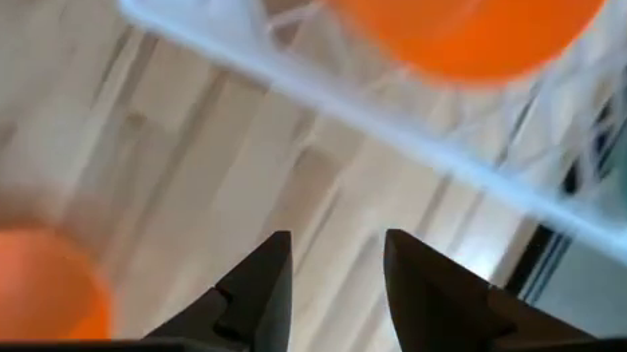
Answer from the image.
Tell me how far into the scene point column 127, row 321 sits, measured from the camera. 0.32 m.
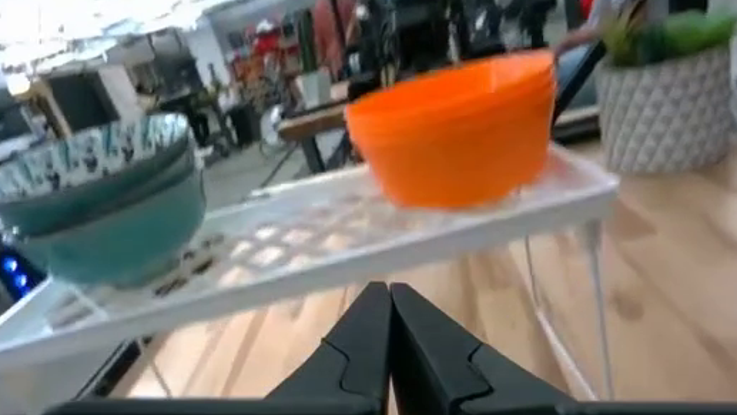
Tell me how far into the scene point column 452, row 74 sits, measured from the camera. 0.30 m.
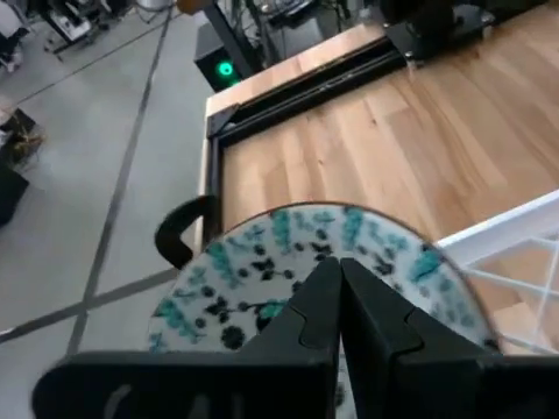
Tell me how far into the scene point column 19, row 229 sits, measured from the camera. 2.80 m.
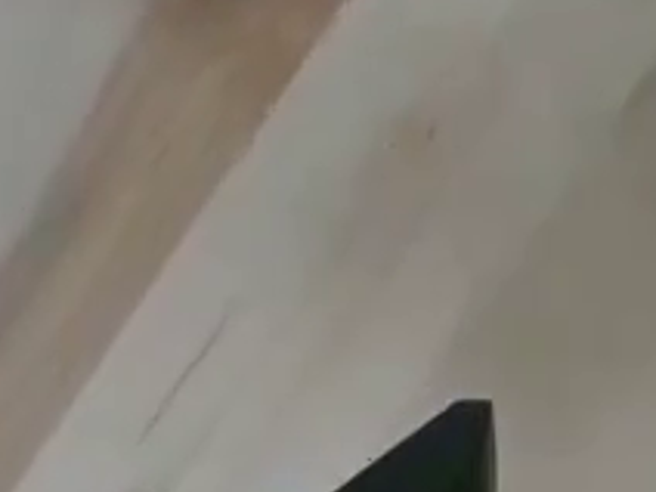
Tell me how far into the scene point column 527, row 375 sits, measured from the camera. 0.16 m.
